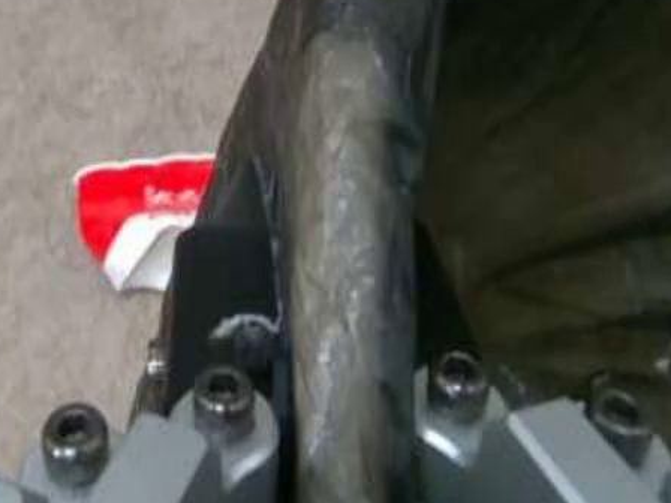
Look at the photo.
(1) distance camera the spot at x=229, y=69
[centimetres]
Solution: 64.6 centimetres
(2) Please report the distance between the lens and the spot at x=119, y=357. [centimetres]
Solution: 51.1 centimetres
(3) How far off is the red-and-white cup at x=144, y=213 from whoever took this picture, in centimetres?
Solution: 52.0 centimetres
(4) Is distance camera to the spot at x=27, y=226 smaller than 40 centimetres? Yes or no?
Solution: no
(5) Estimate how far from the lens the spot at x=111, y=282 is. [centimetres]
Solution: 53.8 centimetres
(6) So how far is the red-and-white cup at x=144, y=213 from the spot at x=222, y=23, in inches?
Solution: 8.2 inches
